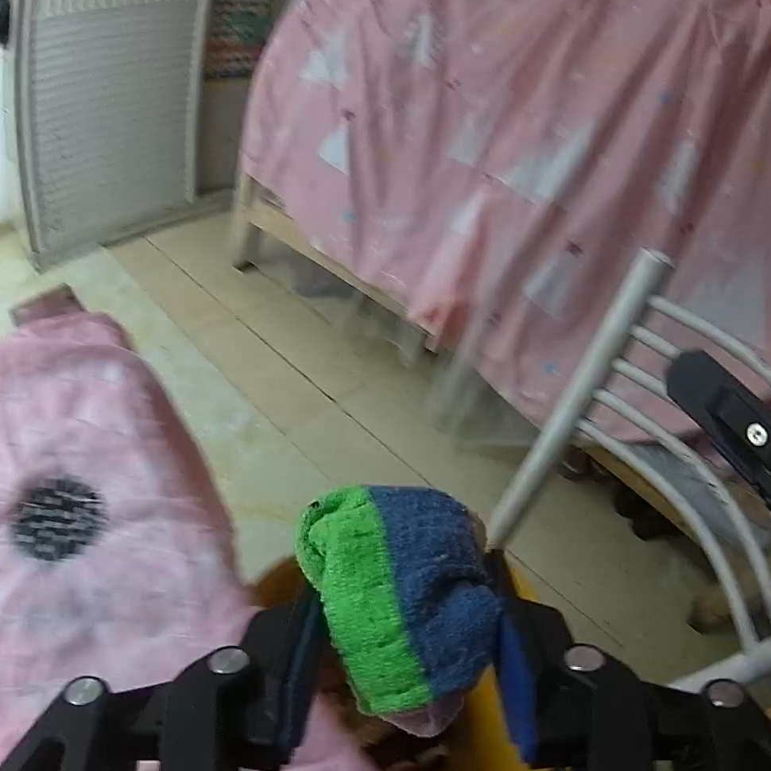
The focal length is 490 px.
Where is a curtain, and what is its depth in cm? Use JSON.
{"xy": [600, 145], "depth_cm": 81.4}
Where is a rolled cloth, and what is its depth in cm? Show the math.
Pixel: (401, 591)
Edges: (331, 636), (485, 572)
Span in the image = √((485 - 331)² + (636 - 572)²) = 167 px
Physical span ≈ 3.4 cm
Distance = focal length × physical span / span in the image = 490 × 3.4 / 167 = 10.0 cm
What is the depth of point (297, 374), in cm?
137.4
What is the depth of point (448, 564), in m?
0.10
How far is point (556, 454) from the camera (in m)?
0.48
